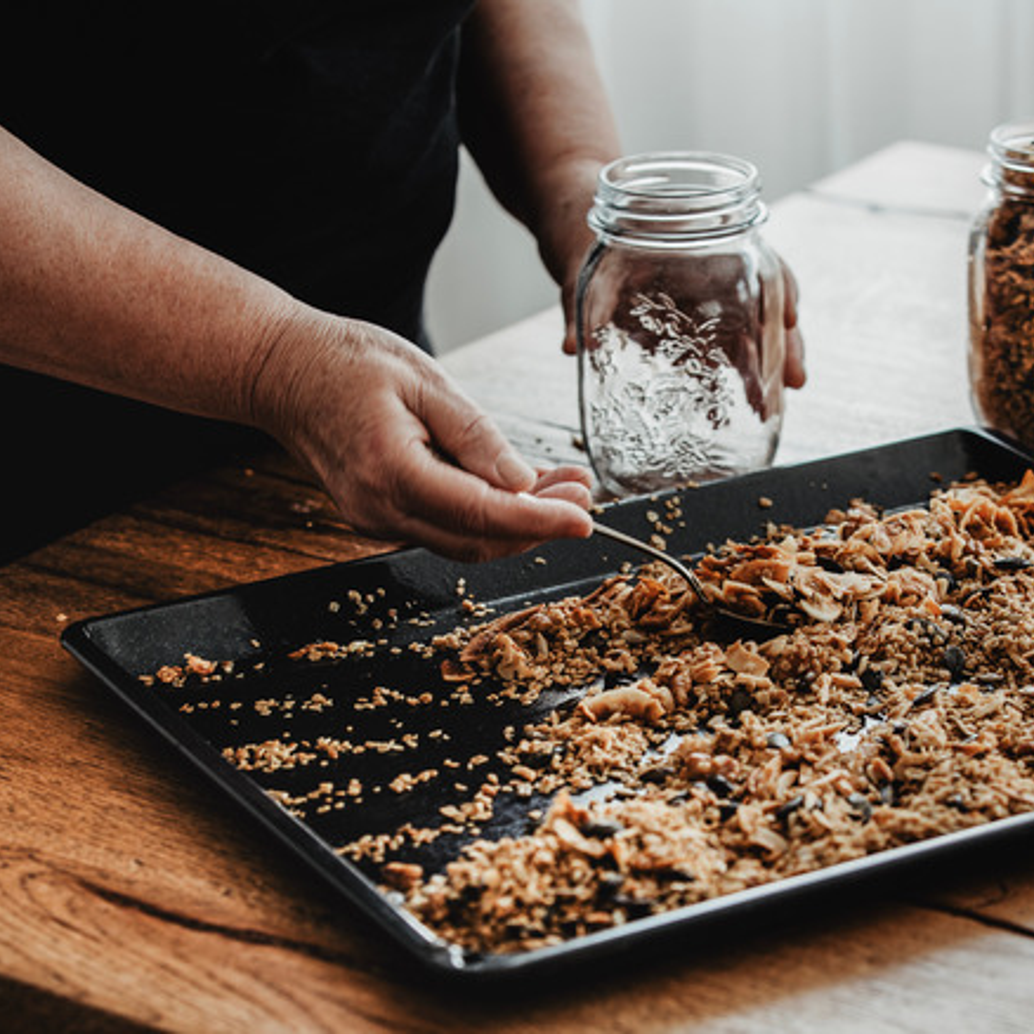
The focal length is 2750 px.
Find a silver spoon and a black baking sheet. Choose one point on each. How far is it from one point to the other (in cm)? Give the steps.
Silver spoon: at (692, 581), depth ≈ 112.7 cm
Black baking sheet: at (560, 572), depth ≈ 118.9 cm
Offset across the image ≈ 5.7 cm
Depth offset = 118.9 − 112.7 = 6.2 cm
Straight-line distance = √(offset across the image² + depth offset²) = √(5.7² + 6.2²) = 8.4 cm
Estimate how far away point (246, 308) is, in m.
1.13
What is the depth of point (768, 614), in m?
1.12
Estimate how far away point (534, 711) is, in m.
1.06
